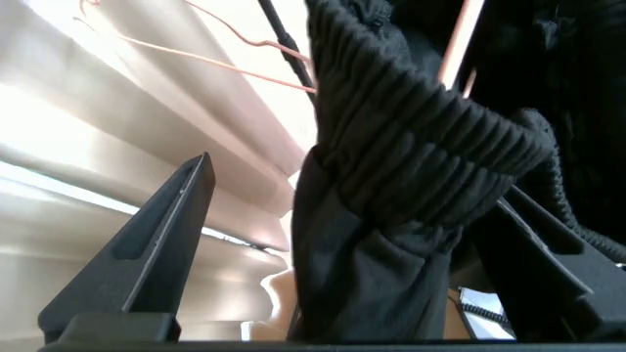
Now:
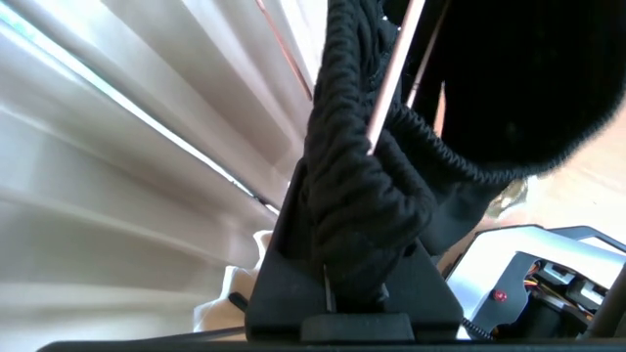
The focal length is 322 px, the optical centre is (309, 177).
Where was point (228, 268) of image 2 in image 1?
[243, 325]
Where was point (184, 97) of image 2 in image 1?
[156, 171]
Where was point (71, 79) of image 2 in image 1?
[31, 193]
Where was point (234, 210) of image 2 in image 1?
[230, 265]
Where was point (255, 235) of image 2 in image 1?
[262, 282]
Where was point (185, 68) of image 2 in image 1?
[149, 143]
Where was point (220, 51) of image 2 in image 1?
[181, 116]
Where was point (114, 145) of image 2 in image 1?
[94, 242]
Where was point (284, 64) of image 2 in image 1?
[247, 108]
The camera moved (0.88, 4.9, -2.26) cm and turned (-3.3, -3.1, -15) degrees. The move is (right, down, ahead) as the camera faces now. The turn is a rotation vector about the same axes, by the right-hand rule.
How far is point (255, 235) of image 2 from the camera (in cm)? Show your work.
Same point in image 1: (262, 282)
Lens distortion: small
Corrected for the turn = (262, 282) rotated by (3.3, 3.1, 15) degrees = (258, 248)
Disparity in y = 248 − 235 = 13 px
Pixels from centre = 248 − 177 = 71 px
Depth = (focal length × move down − pixels from centre × move ahead) / disparity = (322 × 4.9 − 71 × (-2.26)) / 13 = (1577.8 − (-160.46)) / 13 = 1738.26 / 13 = 133.7 cm
